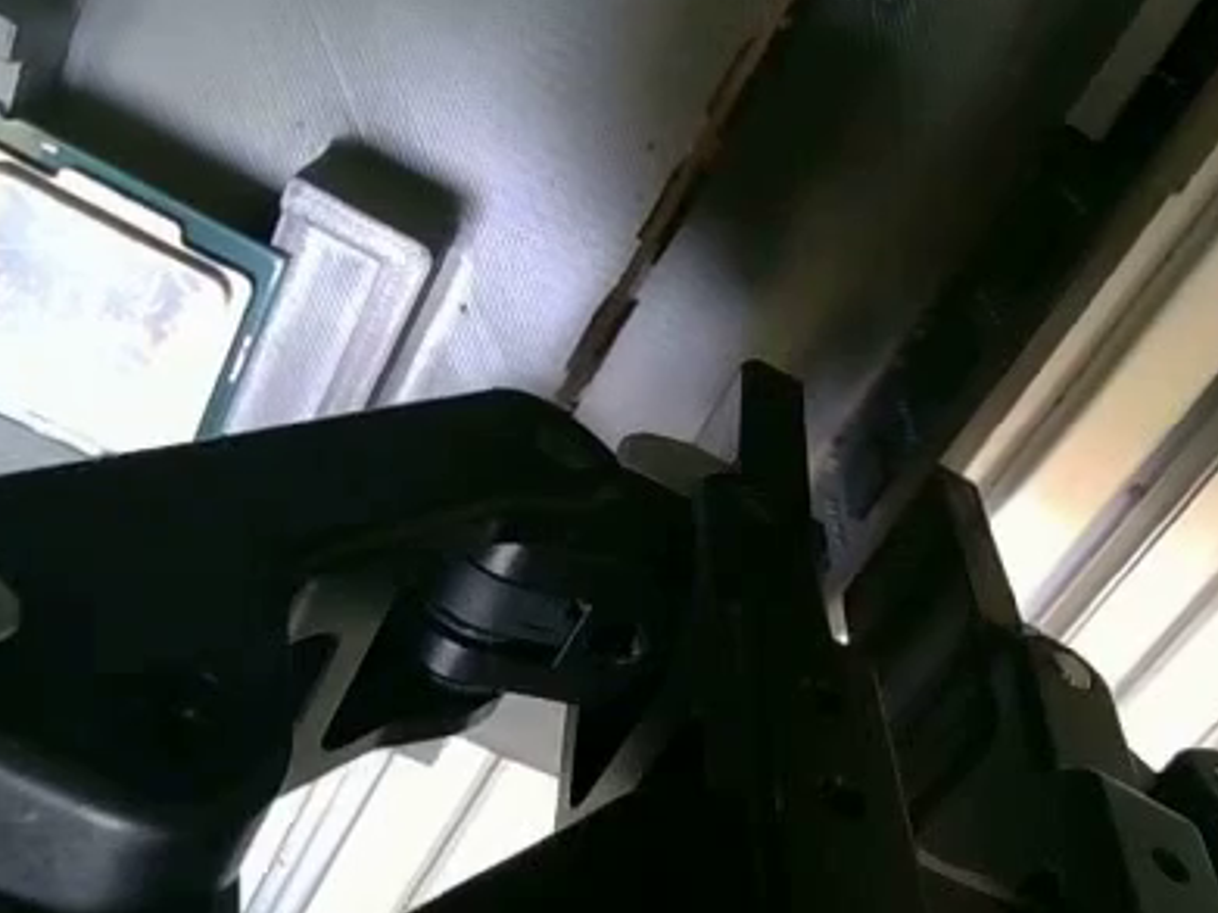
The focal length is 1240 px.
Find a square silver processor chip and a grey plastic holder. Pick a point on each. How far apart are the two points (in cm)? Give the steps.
Square silver processor chip: pixel (76, 319), depth ≈ 14.2 cm
Grey plastic holder: pixel (350, 288), depth ≈ 14.3 cm
Offset in the image plane ≈ 3.2 cm
Depth offset = 14.3 - 14.2 = 0.1 cm
Distance = sqrt(offset in the image plane^2 + depth offset^2) = sqrt(3.2^2 + 0.1^2) = 3.2 cm
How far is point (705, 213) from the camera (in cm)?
14.9
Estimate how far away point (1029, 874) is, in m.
0.09
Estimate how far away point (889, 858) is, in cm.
7.8
